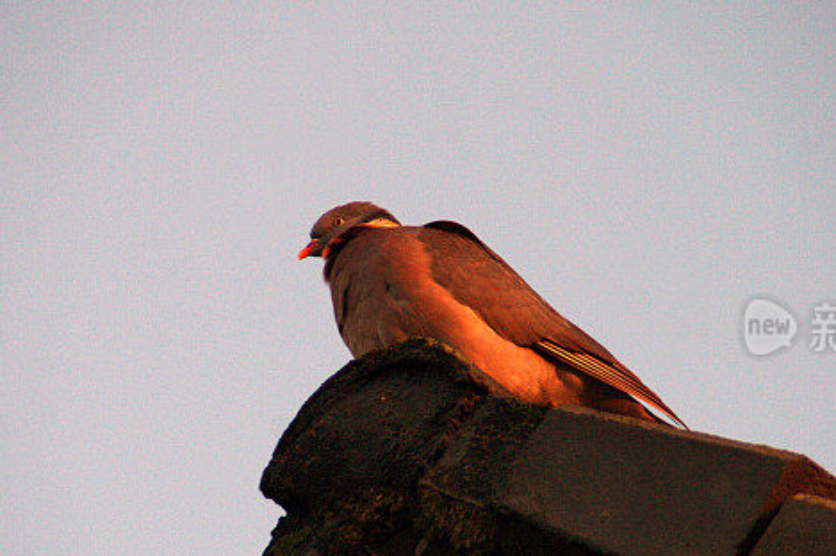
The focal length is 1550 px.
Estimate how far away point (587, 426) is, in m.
0.806
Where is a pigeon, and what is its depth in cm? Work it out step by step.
Pixel: (466, 312)
Opposite edges: (312, 230), (687, 426)
Apparent size = sqrt((687 - 312)**2 + (426 - 230)**2) = 423 px
Physical size ~ 36.0 cm
Distance from the camera = focal length * physical size / apparent size = 1550 * 36.0 / 423 = 131.9 cm
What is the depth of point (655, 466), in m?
0.773
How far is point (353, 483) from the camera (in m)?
0.870
